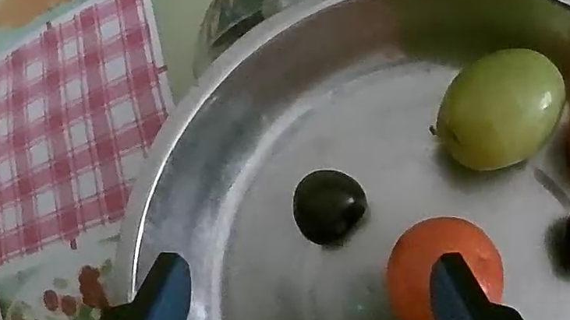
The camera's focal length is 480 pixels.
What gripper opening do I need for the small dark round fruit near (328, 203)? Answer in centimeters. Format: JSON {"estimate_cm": 2.6}
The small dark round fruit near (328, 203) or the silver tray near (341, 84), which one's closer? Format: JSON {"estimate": "small dark round fruit"}
